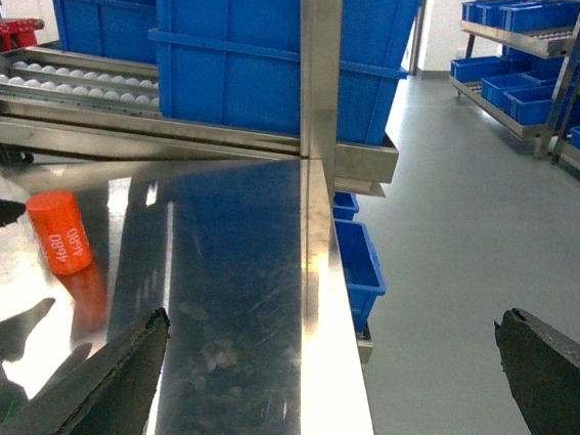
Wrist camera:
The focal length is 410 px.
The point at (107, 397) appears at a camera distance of 7.6cm.
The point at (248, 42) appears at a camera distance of 74.7cm.
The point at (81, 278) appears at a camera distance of 44.5cm.
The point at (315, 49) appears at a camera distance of 66.0cm.
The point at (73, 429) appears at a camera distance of 6.7cm.
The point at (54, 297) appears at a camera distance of 42.0cm.
